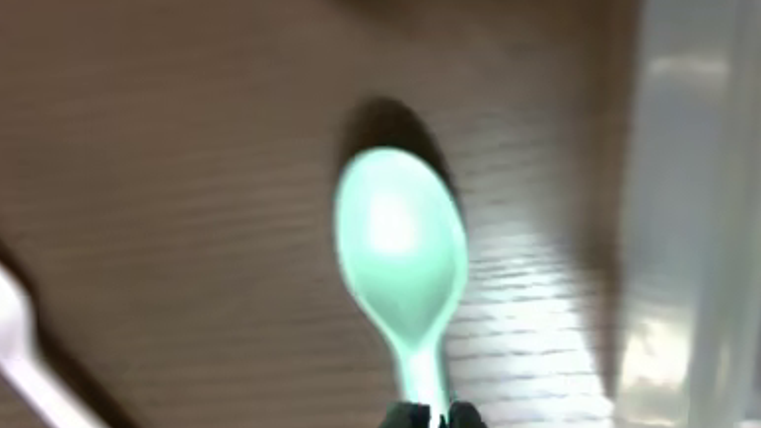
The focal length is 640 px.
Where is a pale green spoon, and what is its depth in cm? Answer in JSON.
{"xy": [399, 219], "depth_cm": 16.5}
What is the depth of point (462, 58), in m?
0.155
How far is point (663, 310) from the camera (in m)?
0.176
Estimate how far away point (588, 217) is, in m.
0.168
